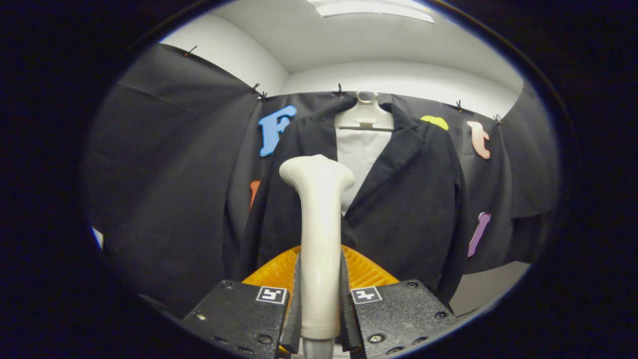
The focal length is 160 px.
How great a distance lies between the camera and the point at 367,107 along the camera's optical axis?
1.113 ft

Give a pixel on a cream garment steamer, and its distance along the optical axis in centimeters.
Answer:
(319,234), 11.5 centimeters

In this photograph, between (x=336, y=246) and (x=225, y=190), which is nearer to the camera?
(x=336, y=246)

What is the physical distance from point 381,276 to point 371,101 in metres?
0.41

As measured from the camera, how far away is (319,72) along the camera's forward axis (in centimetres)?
134.9

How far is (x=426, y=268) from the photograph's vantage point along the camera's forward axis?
0.18m

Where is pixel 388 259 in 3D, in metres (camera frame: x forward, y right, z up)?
(0.203, 0.098, -0.135)

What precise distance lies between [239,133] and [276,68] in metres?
1.42

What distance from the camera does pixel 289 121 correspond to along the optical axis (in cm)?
88.9

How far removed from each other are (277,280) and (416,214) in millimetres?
233

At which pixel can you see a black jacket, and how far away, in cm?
[413, 199], 23.5 cm

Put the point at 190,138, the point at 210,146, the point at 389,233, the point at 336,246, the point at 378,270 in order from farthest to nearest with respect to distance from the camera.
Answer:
the point at 210,146
the point at 190,138
the point at 389,233
the point at 336,246
the point at 378,270

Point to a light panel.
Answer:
(371,7)

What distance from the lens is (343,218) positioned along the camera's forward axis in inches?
9.29

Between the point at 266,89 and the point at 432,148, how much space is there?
5.661ft

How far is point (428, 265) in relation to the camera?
185 millimetres

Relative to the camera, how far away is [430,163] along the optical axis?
0.808ft

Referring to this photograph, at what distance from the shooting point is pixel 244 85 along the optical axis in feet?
2.72

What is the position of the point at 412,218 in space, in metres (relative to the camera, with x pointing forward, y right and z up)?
(0.224, 0.143, -0.068)

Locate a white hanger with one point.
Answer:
[364,115]

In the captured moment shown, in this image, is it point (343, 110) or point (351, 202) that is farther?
point (343, 110)
